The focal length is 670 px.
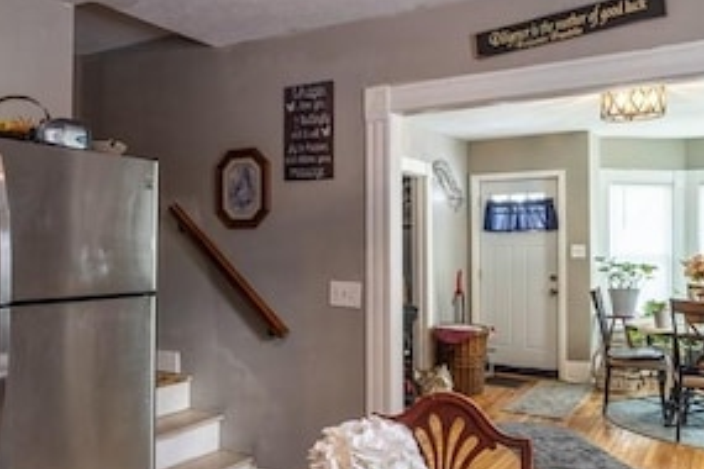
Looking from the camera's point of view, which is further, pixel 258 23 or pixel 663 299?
pixel 663 299

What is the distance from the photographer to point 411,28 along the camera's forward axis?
10.4 ft

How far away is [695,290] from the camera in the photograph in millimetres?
5438

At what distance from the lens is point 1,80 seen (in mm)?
2672

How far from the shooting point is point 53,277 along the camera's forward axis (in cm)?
200

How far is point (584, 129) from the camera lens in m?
6.87

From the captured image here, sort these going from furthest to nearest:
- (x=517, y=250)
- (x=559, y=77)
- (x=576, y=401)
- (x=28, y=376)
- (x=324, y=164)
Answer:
(x=517, y=250), (x=576, y=401), (x=324, y=164), (x=559, y=77), (x=28, y=376)

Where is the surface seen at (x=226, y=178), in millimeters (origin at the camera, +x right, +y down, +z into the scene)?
(-714, -306, 3627)

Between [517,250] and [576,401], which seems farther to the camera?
[517,250]

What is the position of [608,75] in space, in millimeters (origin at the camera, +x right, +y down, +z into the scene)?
(972, -620, 2795)

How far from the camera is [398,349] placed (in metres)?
3.25

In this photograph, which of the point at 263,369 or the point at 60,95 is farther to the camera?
the point at 263,369

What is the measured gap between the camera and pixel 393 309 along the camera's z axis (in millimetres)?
3239

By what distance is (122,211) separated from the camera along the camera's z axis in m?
2.24

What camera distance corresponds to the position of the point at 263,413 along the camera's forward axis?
349 cm

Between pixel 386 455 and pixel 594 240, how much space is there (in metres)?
6.01

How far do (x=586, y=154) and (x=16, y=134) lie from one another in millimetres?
5879

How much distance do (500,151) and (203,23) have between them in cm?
467

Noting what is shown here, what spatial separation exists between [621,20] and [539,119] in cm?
360

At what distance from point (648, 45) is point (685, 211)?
528 centimetres

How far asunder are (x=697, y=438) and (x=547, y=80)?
3269mm

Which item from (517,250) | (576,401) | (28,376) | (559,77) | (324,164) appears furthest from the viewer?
(517,250)

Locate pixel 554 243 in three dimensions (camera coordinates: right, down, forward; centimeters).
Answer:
(196, 9, 708)
